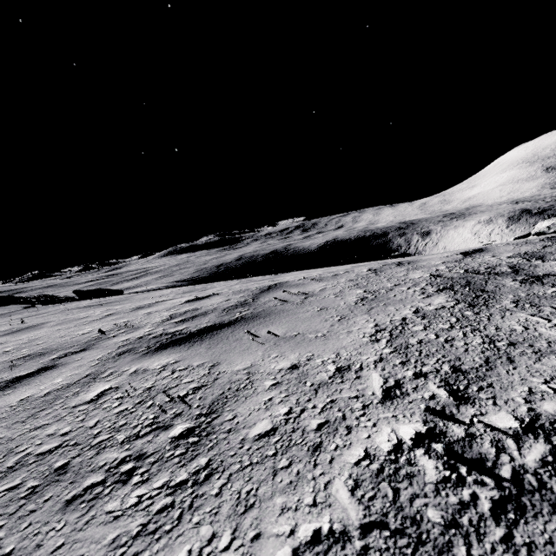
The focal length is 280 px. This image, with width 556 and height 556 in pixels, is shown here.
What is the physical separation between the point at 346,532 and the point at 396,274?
3168 millimetres

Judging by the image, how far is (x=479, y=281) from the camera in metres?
2.48

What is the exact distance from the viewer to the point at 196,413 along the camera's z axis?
127 cm

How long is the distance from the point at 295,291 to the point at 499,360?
8.03 feet

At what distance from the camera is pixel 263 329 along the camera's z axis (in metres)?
2.28

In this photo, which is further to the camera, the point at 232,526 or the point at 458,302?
the point at 458,302

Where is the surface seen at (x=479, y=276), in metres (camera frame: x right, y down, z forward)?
(1.92, -0.01, 2.65)

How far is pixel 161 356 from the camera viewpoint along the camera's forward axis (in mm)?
2098

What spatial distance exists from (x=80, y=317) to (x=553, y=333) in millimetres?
5708

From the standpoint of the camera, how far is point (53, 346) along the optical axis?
3.04m

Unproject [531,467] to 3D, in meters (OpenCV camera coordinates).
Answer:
(0.67, 0.50, 0.73)

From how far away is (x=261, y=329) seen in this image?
2289mm

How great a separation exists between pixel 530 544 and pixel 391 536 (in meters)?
0.27

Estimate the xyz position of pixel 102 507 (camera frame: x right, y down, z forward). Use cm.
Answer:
(-54, 71, 86)

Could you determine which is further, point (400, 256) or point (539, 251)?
point (400, 256)

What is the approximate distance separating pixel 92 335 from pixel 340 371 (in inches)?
120

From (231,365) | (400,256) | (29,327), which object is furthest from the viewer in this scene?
(400,256)

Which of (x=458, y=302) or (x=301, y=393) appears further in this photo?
(x=458, y=302)

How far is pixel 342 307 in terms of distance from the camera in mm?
2494

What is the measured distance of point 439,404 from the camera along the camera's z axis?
1.03m

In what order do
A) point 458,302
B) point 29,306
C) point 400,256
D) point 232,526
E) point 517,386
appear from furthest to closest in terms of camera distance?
point 29,306 → point 400,256 → point 458,302 → point 517,386 → point 232,526

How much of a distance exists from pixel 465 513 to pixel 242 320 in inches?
85.7

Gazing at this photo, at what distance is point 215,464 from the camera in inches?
37.3
